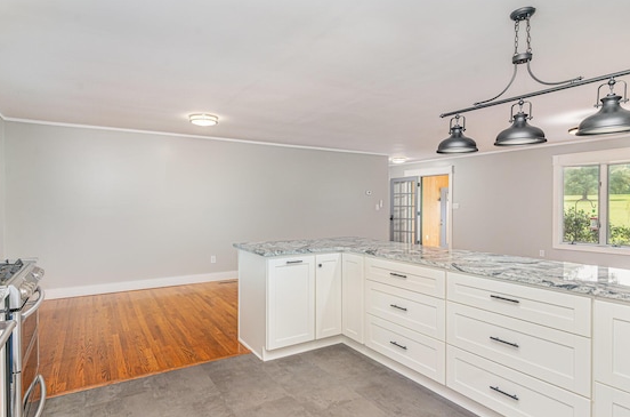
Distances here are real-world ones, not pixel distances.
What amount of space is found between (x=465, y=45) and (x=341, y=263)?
6.26ft

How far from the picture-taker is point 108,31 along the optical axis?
2.14 meters

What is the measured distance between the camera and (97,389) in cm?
247

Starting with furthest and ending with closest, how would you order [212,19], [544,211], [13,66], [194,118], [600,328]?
[544,211]
[194,118]
[13,66]
[212,19]
[600,328]

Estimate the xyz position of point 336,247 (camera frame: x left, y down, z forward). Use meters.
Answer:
(-0.18, 0.34, 3.23)

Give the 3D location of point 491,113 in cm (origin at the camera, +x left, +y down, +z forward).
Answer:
(-202, -109, 422)

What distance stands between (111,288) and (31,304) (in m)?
3.40

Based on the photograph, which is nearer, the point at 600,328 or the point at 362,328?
the point at 600,328

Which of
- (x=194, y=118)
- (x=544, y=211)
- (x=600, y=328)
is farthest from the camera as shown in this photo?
(x=544, y=211)

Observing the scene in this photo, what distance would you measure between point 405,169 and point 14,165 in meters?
7.87

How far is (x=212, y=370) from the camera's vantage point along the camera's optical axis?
9.08 ft

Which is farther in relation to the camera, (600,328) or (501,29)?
(501,29)

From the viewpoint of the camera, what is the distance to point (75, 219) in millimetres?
4708

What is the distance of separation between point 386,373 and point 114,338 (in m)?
2.52

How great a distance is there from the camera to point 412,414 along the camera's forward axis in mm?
2238

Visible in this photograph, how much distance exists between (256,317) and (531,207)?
5.89 meters

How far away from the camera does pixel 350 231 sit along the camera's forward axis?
7.53m

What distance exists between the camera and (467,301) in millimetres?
2233

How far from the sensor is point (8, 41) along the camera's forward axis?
2263mm

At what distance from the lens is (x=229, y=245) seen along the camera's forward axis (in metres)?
5.96

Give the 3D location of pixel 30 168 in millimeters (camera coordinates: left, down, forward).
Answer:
(3597, -503, 4433)

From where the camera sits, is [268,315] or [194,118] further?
[194,118]

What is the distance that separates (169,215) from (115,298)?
1347mm
